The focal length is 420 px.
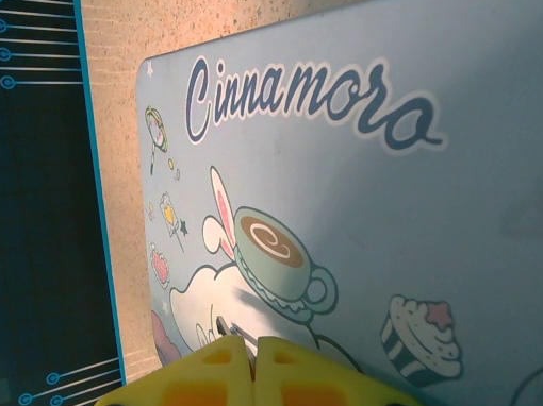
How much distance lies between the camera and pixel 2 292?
21.74 inches

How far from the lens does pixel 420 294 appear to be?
0.065 metres

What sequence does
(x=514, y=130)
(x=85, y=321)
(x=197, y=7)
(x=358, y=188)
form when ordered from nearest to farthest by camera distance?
(x=514, y=130)
(x=358, y=188)
(x=197, y=7)
(x=85, y=321)

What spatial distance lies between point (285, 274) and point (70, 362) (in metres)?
0.644

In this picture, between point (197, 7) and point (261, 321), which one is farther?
point (197, 7)

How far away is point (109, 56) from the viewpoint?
1.438 feet

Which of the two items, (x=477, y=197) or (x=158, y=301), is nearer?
(x=477, y=197)

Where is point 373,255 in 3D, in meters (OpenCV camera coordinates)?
(0.017, 0.009, 0.071)

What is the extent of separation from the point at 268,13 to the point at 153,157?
10.7 centimetres

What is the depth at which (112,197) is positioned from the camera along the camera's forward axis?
1.656 ft

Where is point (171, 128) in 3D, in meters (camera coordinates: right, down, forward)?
(-0.031, -0.023, 0.129)

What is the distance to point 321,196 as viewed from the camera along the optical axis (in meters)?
0.079

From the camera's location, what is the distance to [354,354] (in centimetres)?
7.8

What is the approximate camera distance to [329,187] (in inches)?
3.03

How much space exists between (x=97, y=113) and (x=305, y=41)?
0.494m

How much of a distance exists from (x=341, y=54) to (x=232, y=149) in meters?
0.040

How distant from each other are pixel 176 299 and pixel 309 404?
0.083m

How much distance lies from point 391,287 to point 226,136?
0.056 meters

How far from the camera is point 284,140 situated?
8.5 cm

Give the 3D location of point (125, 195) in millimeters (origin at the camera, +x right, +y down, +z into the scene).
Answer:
(-164, -9, 458)

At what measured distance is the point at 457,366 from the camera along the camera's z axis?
6.2cm

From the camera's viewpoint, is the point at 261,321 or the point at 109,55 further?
the point at 109,55

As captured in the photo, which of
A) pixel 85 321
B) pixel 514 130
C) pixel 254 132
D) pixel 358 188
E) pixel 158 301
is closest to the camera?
pixel 514 130
